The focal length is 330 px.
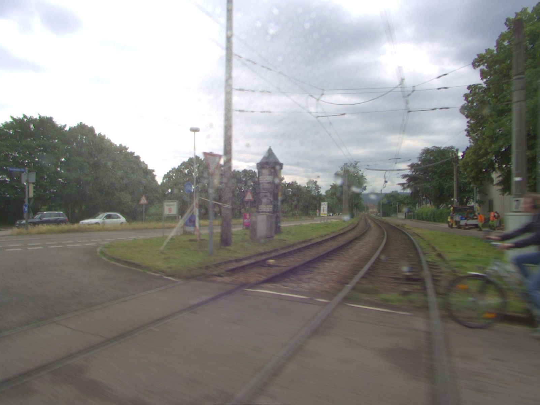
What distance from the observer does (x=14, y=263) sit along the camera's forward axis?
8377mm

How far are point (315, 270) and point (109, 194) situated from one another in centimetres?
4629

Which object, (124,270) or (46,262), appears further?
(46,262)

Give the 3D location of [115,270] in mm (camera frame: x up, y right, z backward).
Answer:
(-1649, -3938, -8180)

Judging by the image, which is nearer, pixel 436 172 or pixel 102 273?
pixel 102 273

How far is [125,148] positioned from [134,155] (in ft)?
5.99

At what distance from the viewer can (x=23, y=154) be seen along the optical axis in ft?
126

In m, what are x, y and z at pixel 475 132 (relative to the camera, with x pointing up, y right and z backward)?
(7.86, 24.05, -40.58)

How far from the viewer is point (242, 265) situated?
1006cm

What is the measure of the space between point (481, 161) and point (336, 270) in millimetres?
37041

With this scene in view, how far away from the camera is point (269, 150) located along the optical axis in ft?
69.7

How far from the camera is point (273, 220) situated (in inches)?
651

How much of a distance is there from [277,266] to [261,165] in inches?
427

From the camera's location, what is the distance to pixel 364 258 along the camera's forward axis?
41.2 ft

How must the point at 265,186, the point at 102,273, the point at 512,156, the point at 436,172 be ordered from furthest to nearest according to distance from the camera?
the point at 436,172
the point at 512,156
the point at 265,186
the point at 102,273

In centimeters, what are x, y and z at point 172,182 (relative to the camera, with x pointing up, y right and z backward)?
(392, -1993, -6675)

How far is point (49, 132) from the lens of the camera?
41935 millimetres

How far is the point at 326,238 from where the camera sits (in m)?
22.6

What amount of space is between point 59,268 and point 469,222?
36.8m

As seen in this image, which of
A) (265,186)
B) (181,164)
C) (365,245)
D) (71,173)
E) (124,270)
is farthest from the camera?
(181,164)

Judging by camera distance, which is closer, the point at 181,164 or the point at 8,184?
the point at 8,184

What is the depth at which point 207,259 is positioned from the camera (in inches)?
396

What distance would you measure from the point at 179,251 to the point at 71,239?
26.2 feet
